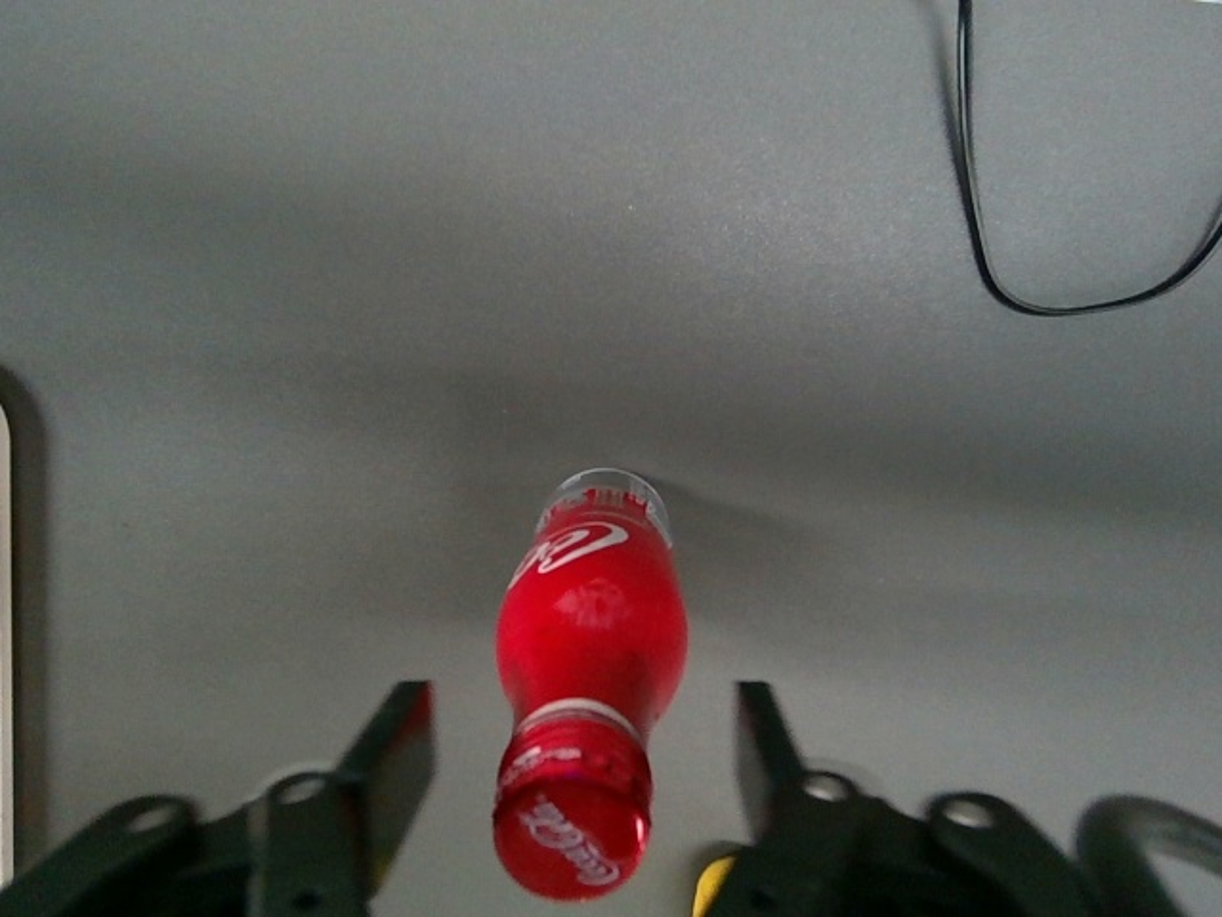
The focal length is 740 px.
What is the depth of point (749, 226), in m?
0.284
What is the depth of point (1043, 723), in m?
0.319
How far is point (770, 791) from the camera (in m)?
0.109
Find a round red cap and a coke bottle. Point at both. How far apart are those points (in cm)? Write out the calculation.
Round red cap: at (575, 791), depth ≈ 12.1 cm
Coke bottle: at (592, 631), depth ≈ 16.4 cm
Difference across the image ≈ 1.7 cm
Depth difference = 16.4 - 12.1 = 4.3 cm
Distance = √(difference across the image² + depth difference²) = √(1.7² + 4.3²) = 4.6 cm
